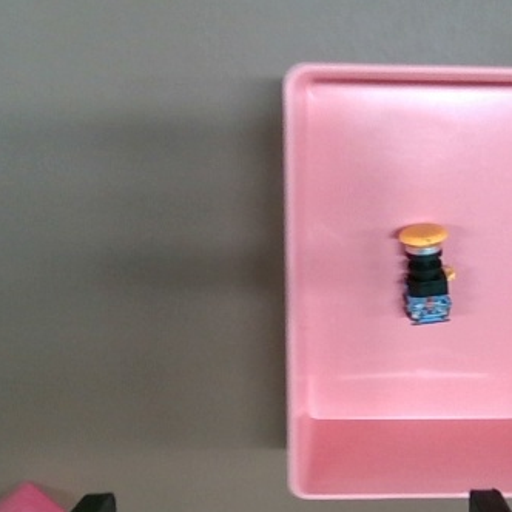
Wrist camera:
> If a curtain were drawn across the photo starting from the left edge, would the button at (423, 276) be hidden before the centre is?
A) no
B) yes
A) no
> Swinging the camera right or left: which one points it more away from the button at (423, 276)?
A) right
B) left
B) left
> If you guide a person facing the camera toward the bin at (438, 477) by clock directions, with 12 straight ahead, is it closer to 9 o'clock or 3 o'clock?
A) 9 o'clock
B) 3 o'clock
A) 9 o'clock
